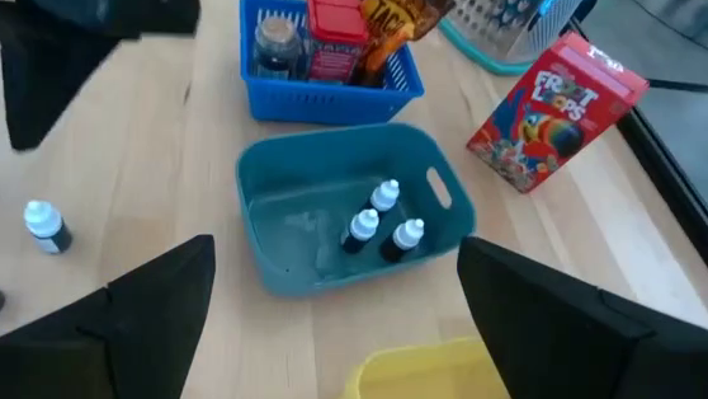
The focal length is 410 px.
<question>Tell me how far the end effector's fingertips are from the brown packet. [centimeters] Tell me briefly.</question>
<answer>The brown packet is 29.9 cm away.</answer>
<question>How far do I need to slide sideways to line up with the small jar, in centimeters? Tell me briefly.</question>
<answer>Roughly 3.3 cm to the left.</answer>
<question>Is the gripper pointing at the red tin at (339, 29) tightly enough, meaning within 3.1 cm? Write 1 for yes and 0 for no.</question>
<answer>0</answer>
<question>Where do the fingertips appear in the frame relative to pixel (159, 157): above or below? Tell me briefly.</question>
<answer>In the frame, the fingertips are below pixel (159, 157).</answer>
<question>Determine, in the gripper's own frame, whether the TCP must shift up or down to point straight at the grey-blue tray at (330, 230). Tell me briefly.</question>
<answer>Move the gripper down.</answer>
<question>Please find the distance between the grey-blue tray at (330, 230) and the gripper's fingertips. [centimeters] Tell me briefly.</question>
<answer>approx 21.0 cm</answer>
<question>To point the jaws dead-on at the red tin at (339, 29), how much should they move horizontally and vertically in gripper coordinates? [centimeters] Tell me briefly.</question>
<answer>Go 1.8 cm to the right and 5.5 cm up.</answer>
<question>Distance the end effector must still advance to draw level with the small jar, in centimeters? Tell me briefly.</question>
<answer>Looks like 26.6 cm.</answer>
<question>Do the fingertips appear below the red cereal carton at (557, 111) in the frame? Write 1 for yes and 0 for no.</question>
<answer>1.</answer>
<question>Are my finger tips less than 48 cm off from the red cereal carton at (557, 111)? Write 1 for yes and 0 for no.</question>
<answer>1</answer>
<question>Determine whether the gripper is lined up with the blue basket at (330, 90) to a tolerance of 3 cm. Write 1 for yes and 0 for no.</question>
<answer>1</answer>
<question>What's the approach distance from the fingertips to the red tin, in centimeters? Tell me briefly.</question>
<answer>The red tin: 24.5 cm.</answer>
